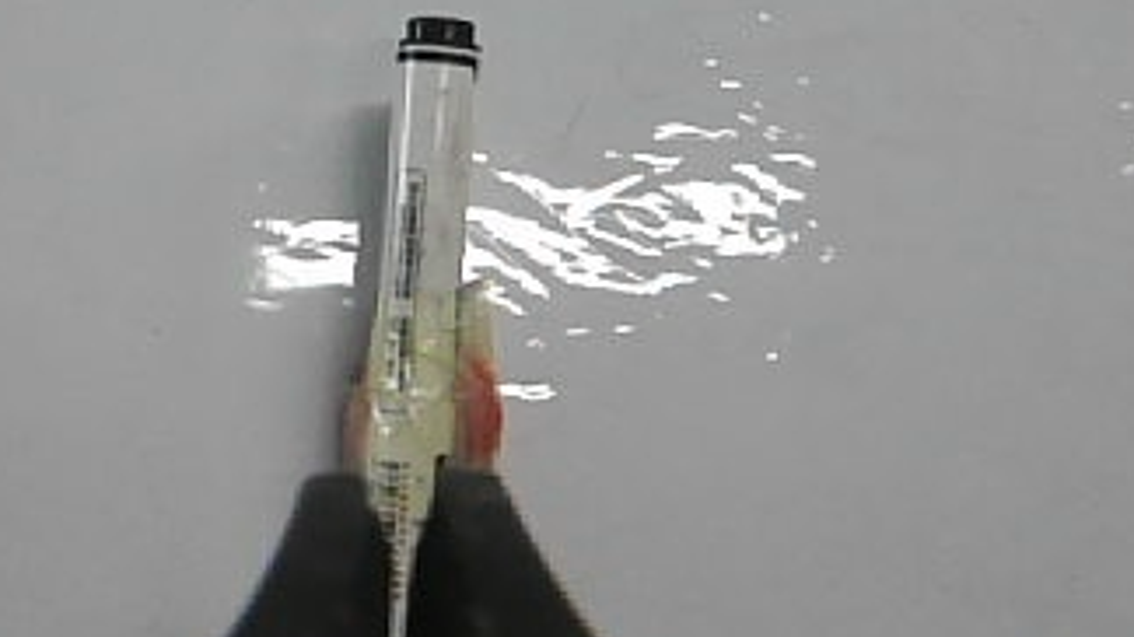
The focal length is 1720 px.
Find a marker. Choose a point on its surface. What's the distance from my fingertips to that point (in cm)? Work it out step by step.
Where the fingertips would meet: pixel (395, 599), depth ≈ 11.6 cm
Marker: pixel (425, 187), depth ≈ 31.3 cm
Ahead = object depth - fingertip depth = 31.3 - 11.6 = 19.7 cm
Right of the fingertips ≈ 0.5 cm
Down from the fingertips ≈ -1.9 cm
Distance = sqrt(ahead^2 + right^2 + down^2) = sqrt(19.7^2 + 0.5^2 + (-1.9)^2) = 19.8 cm
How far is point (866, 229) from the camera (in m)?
0.348
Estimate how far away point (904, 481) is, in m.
0.344
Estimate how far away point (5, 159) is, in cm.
32.7
